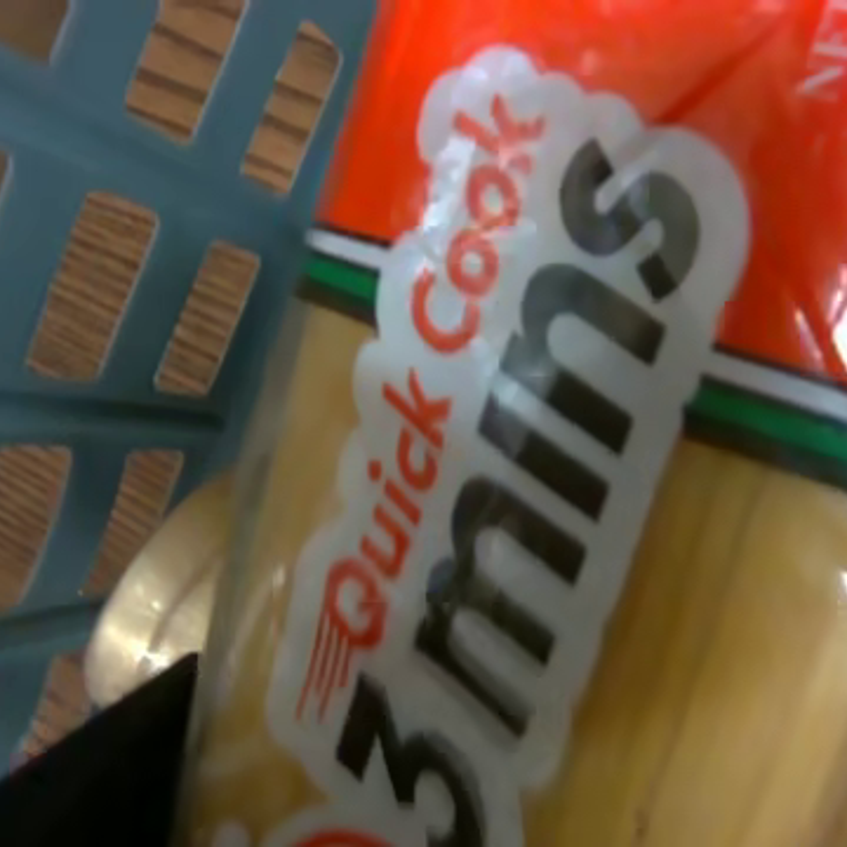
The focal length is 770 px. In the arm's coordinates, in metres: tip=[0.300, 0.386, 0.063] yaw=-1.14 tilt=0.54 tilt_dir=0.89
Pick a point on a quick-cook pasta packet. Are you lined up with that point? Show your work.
Quick-cook pasta packet: pixel (641, 424)
Going straight down, the gripper lands at: (493, 695)
Gap right in the picture ≈ 0.020 m
Gap up in the picture ≈ 0.033 m
Picture right, in the arm's axes = (cos(yaw), sin(yaw)) = (cos(-1.14), sin(-1.14)) = (0.418, -0.909)
Picture up, in the arm's axes = (-sin(yaw), cos(yaw)) = (0.909, 0.418)
Move = gap right × picture right + gap up × picture up = 0.020 × (0.418, -0.909) + 0.033 × (0.909, 0.418) = (0.038, -0.004) m
New position = tip + move = (0.300, 0.386) + (0.038, -0.004) = (0.338, 0.382) m
Length of the move = √(0.038² + (-0.004)²) = 0.038 m
Lined up (within 0.02 m)? 0.038 ≥ 0.02, so no
